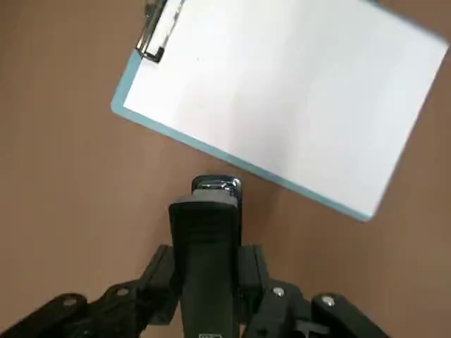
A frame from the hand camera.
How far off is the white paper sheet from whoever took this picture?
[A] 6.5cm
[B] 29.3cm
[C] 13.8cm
B
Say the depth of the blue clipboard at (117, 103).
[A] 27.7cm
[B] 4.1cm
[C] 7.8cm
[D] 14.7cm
A
